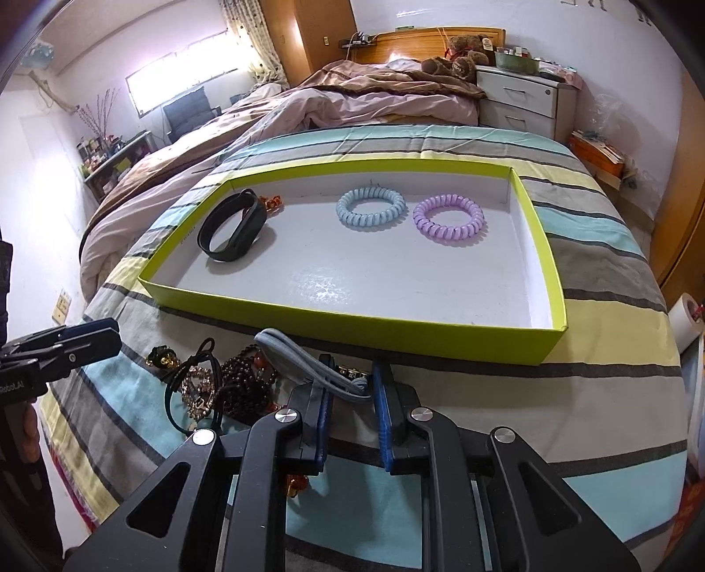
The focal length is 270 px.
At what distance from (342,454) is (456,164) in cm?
21.3

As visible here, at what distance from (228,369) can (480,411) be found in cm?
12.7

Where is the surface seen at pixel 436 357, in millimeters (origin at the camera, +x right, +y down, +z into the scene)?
(42, 30, 126)

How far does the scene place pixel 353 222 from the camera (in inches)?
7.84

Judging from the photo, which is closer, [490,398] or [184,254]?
[490,398]

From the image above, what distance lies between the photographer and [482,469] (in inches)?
2.42

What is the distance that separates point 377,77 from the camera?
3.396ft

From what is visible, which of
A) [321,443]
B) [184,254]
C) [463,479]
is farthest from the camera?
[184,254]

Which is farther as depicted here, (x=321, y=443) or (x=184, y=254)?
(x=184, y=254)

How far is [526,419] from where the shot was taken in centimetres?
9.6

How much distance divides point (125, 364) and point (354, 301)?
0.19 metres

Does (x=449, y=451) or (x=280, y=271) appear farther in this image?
(x=280, y=271)

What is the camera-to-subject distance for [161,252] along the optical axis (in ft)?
0.64

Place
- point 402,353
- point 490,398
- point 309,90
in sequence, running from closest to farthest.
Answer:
point 490,398 < point 402,353 < point 309,90

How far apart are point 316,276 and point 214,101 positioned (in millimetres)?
3036

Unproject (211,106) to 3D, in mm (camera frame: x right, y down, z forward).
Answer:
(-1427, -1948, 2010)

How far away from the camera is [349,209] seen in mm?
216

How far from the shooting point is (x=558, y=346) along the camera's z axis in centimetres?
11.2

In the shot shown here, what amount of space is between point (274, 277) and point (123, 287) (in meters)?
0.21

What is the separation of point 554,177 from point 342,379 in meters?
0.30

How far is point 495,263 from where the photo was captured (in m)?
0.15

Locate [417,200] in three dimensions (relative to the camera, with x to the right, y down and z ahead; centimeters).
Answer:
(5.4, -7.7, 20.8)

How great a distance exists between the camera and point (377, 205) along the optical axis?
21.5 cm
